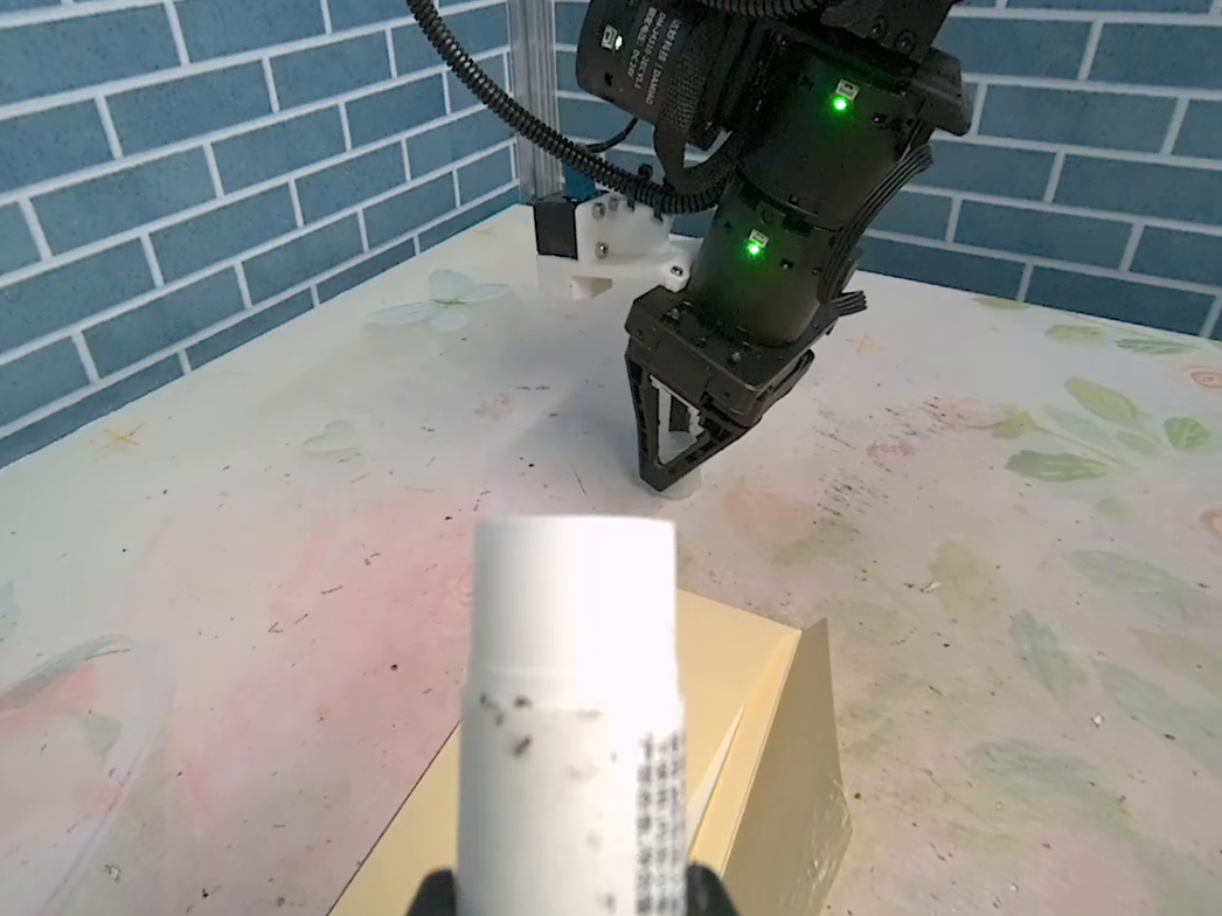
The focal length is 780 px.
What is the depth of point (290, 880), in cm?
27.1
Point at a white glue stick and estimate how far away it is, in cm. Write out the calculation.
Position in the image: (574, 721)
Edges: (460, 799), (682, 802)
Apparent size = sqrt((682 - 460)^2 + (802 - 799)^2) = 222 px
Real size ≈ 2.3 cm
Depth = focal length * real size / apparent size = 780 * 2.3 / 222 = 8.1 cm
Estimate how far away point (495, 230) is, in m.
0.753
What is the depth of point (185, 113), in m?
0.531
